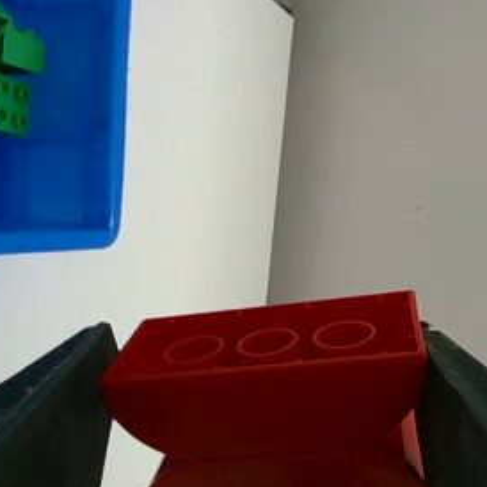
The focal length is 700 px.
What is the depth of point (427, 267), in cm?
78.5
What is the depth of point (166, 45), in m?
0.577
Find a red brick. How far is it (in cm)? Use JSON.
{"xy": [271, 368], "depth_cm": 13.0}
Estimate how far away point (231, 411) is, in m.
0.134
